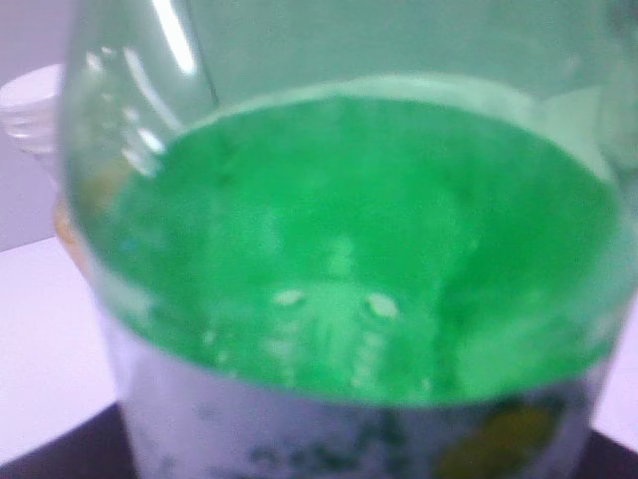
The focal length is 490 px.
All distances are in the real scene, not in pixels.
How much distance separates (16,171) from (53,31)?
106mm

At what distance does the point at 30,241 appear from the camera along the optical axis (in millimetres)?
379

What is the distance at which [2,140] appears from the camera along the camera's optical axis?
343 millimetres

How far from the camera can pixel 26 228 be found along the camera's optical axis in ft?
1.235

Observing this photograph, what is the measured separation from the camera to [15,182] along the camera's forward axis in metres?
0.361

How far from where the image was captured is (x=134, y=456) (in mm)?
66

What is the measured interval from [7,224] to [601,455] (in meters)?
0.412

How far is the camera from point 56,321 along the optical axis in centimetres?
29.2

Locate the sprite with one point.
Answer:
[350,259]

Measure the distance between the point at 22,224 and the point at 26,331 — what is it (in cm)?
12.1

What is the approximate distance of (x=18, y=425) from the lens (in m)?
0.239

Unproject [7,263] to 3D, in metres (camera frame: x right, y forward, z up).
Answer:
(-0.218, 0.343, -0.027)

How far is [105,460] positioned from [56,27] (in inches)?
12.87

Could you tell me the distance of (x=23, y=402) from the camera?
24.9 cm

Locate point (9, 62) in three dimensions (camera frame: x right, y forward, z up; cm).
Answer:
(-20.1, 31.7, 10.5)

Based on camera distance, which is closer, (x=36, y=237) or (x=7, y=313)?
(x=7, y=313)

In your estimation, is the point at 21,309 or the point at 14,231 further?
the point at 14,231
